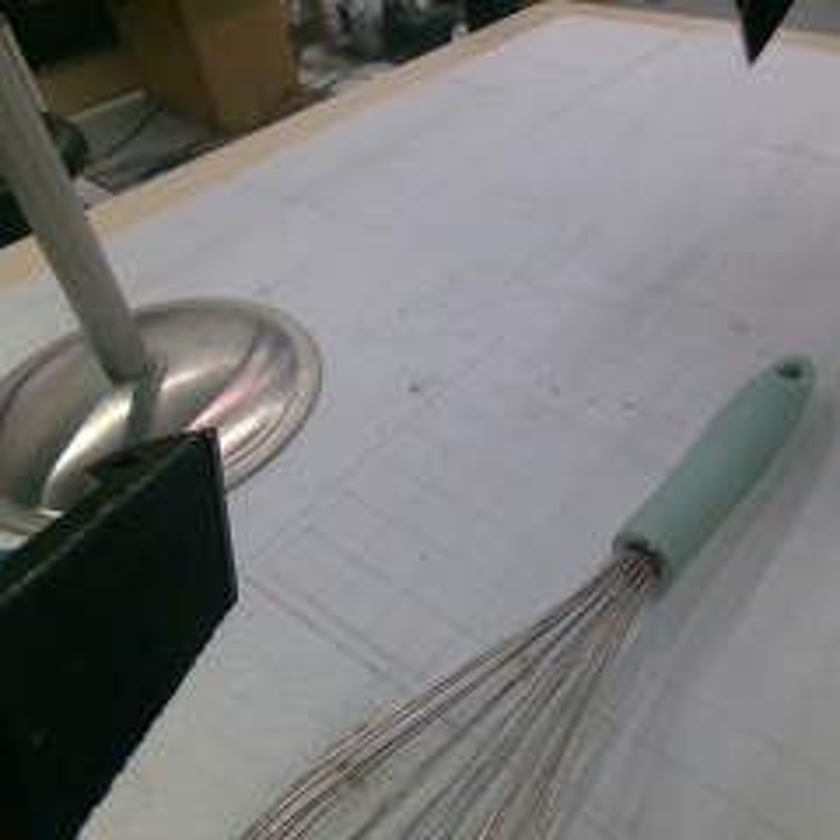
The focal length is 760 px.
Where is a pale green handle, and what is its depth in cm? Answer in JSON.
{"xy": [736, 446], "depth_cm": 25.8}
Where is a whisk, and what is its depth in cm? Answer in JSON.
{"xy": [453, 771], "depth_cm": 20.3}
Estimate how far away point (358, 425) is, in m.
0.308
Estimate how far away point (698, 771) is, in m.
0.200
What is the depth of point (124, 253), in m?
0.421
